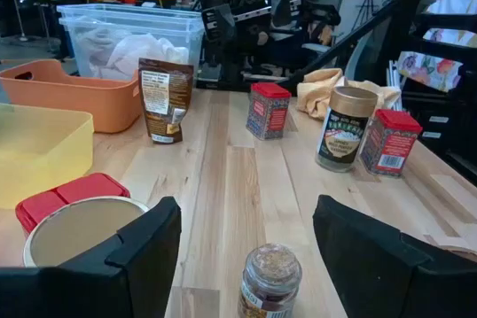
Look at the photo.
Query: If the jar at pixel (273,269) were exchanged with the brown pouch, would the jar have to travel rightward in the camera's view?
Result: no
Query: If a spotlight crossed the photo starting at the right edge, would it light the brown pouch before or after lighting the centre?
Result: after
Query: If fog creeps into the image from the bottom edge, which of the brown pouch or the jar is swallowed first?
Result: the jar
